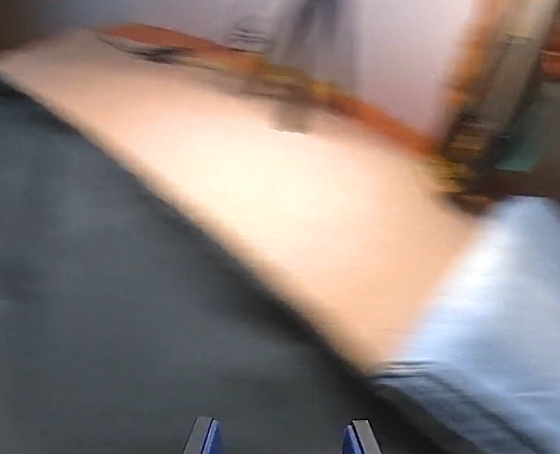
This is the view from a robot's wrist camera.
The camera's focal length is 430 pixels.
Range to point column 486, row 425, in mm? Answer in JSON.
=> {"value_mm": 208}
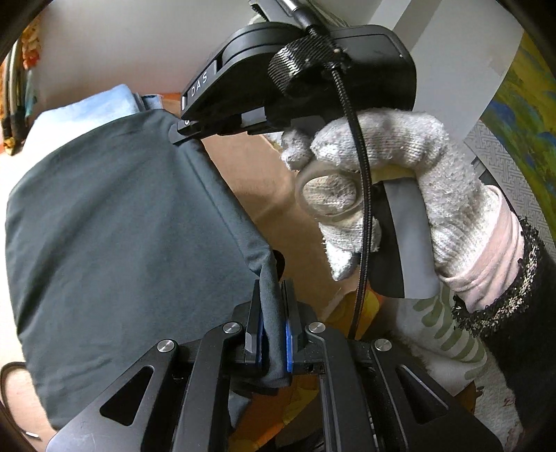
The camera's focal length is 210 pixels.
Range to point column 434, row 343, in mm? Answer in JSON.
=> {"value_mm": 269}
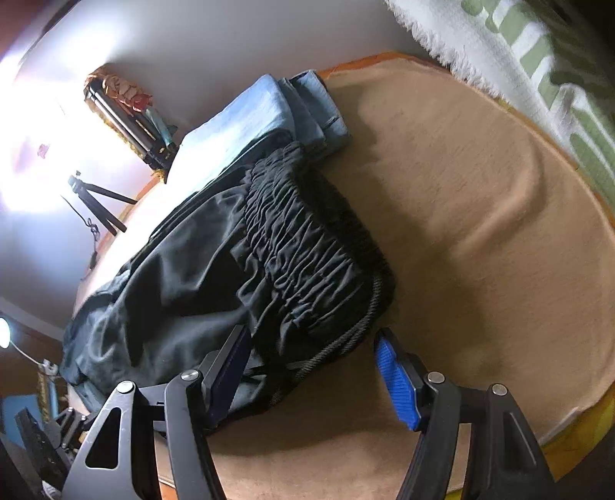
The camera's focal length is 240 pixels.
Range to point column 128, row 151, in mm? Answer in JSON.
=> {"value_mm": 408}
